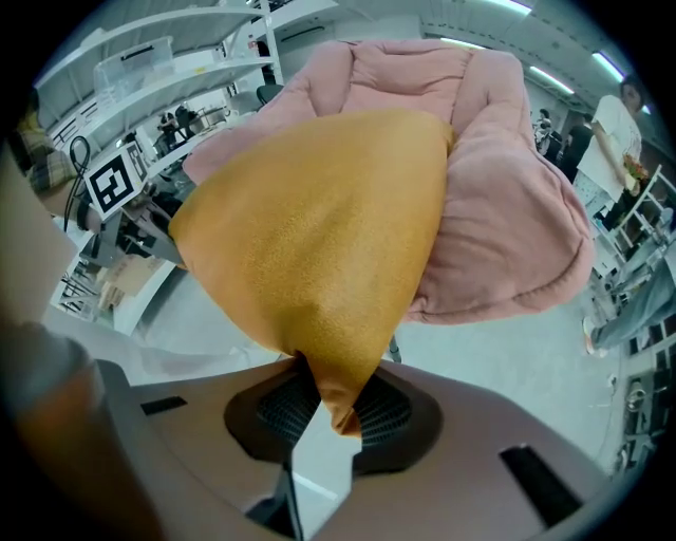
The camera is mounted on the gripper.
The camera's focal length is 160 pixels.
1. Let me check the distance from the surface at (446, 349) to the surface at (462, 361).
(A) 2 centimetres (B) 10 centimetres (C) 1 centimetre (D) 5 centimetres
(B) 10 centimetres
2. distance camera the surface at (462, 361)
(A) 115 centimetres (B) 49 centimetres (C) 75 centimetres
(B) 49 centimetres
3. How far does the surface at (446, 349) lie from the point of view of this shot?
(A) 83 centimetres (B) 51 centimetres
(B) 51 centimetres
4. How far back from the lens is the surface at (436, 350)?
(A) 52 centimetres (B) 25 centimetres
(A) 52 centimetres
